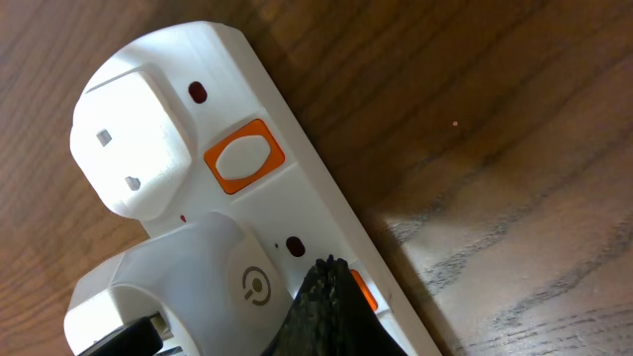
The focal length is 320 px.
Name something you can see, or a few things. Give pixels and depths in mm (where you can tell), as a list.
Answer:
- orange switch (367, 294)
- white plug (214, 282): 80 mm

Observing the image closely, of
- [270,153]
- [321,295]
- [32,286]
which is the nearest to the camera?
[321,295]

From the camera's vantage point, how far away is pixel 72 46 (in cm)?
14.2

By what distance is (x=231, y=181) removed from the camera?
10.1 centimetres

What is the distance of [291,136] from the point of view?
0.103 m

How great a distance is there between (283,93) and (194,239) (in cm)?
5.8

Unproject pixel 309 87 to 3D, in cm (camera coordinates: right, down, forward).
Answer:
(-0.2, -3.0, 11.0)

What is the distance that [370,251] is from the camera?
0.110 metres

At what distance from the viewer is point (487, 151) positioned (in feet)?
0.318

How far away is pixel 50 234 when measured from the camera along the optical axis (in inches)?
7.27

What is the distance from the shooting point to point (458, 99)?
9.6 cm

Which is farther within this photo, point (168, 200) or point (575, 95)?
point (168, 200)

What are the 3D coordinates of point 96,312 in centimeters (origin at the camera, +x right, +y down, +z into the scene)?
(-5.8, 3.6, 8.4)

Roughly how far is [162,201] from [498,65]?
0.113m

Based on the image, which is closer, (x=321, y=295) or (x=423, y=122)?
(x=321, y=295)

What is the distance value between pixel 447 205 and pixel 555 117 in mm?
39

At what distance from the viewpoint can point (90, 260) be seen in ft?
0.585

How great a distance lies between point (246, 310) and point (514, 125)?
0.299 feet
